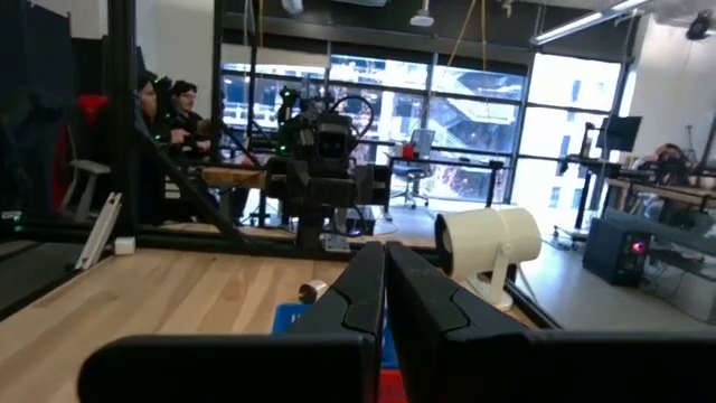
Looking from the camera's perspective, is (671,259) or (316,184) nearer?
(316,184)

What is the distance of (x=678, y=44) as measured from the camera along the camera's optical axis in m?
3.701

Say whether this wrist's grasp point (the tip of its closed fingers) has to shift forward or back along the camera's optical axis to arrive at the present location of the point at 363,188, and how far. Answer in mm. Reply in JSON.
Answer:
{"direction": "forward", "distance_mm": 436}

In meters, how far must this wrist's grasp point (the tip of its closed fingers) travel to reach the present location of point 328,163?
0.458

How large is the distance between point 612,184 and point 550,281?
1.243 m

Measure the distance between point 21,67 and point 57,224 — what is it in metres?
2.683

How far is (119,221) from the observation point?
2.257 feet

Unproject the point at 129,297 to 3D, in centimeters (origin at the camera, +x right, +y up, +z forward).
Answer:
(-32.9, -14.4, 52.5)

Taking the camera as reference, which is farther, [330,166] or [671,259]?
[671,259]

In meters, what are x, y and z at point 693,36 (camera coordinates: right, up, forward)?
(3.328, 1.592, 3.564)

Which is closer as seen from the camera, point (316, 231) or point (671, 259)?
point (316, 231)

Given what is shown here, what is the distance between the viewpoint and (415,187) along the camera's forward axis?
14.552 ft

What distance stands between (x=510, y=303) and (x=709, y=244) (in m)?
2.982

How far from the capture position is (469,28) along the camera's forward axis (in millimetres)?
4270

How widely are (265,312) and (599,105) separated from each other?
5.032 meters

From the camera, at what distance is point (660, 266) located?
3.048 meters

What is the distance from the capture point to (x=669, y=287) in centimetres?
289.7

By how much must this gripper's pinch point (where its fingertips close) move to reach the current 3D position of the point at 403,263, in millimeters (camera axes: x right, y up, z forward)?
(1, 3, -21)

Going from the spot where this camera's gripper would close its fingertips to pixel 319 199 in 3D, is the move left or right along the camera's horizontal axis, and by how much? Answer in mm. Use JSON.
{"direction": "left", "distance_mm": 65}

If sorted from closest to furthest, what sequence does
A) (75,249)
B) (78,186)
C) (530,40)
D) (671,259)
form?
(75,249), (78,186), (671,259), (530,40)

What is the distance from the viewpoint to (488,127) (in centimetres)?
443.8

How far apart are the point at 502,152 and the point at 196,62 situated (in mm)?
3549

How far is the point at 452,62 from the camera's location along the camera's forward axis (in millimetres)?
4314

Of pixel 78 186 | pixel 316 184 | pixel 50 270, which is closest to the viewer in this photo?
pixel 316 184

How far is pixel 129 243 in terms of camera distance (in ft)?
2.195

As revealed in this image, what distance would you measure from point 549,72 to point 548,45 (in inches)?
12.09

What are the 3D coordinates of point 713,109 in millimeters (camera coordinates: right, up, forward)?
(3268, 811, 3301)
